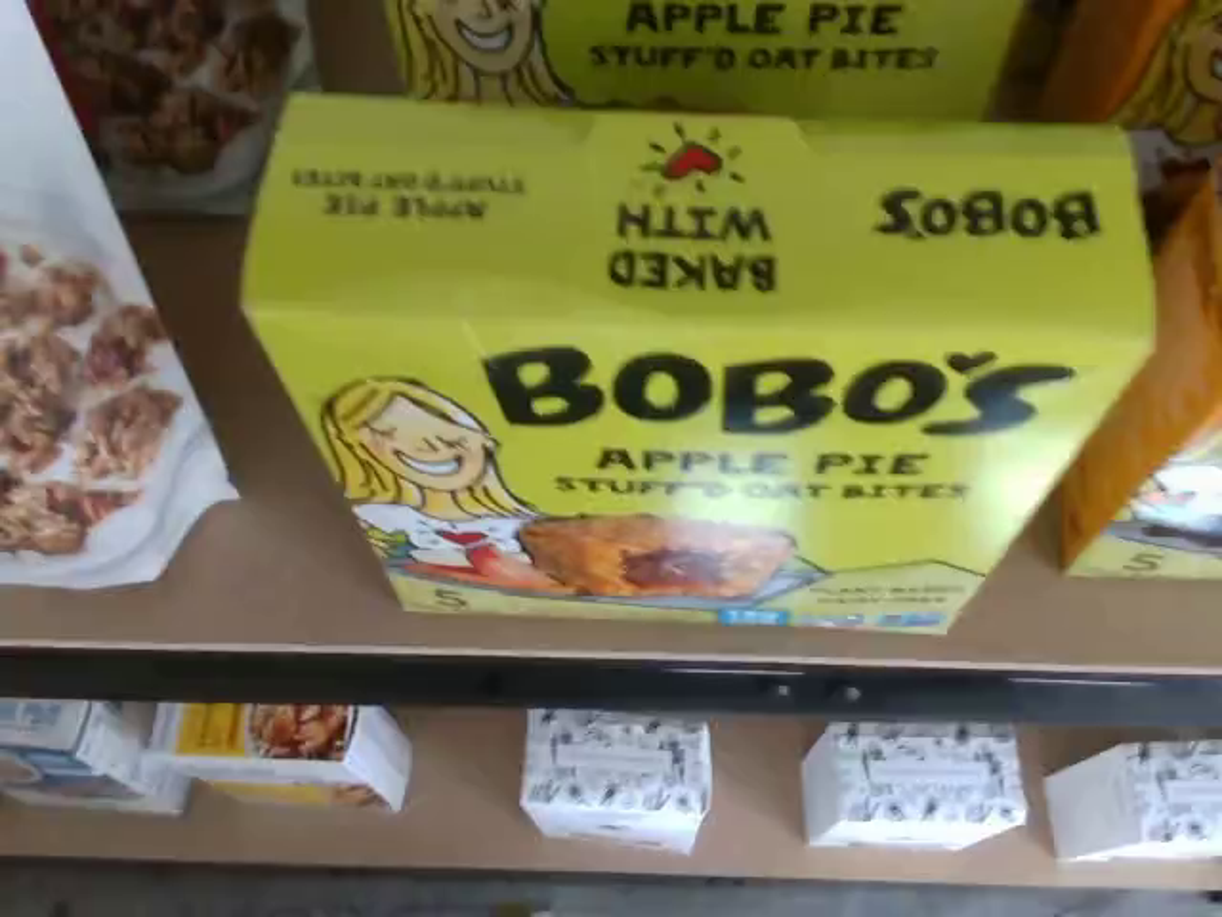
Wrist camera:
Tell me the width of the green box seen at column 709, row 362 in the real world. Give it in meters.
0.153 m

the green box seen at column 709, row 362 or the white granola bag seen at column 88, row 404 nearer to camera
the green box

